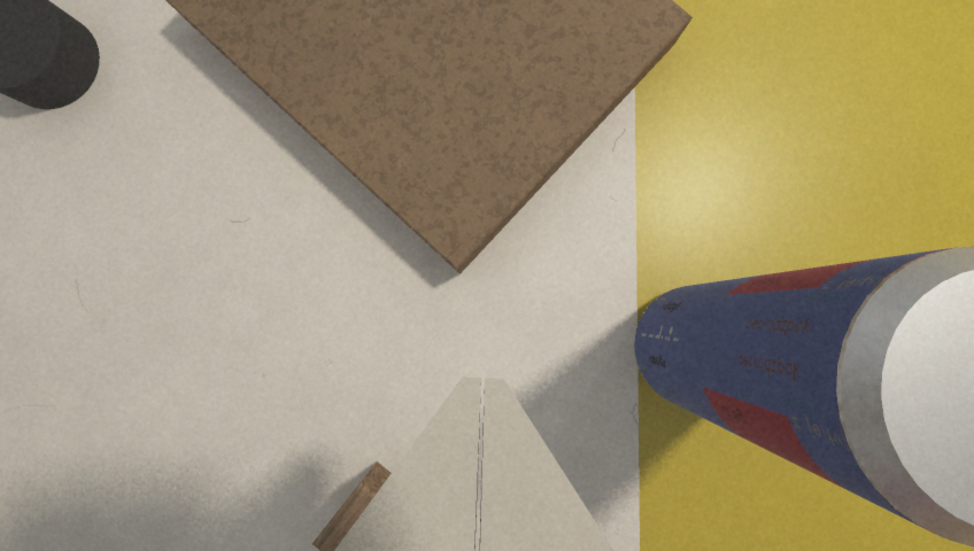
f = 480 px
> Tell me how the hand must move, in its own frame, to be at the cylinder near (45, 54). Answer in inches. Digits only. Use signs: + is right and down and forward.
-7.5, -2.1, 6.0
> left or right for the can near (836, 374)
right
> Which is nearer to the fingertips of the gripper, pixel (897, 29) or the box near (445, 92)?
box near (445, 92)
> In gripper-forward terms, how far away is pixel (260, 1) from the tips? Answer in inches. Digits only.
6.4
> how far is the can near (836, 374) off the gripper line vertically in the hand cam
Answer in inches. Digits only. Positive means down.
-0.4
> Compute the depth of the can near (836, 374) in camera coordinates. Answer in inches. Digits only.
3.4
